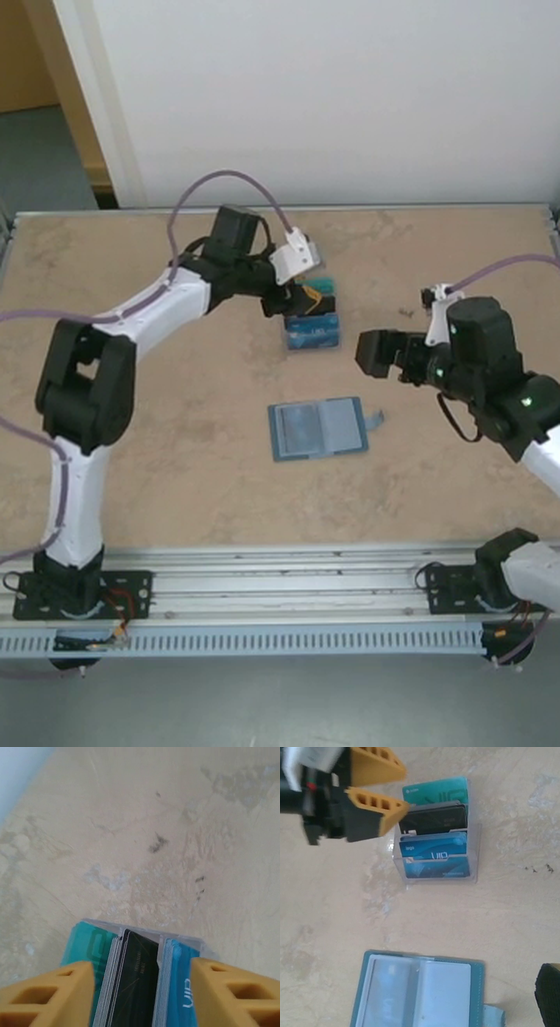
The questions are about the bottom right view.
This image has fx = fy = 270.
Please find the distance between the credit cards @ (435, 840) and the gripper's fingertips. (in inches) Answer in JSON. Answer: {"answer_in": 10.4}
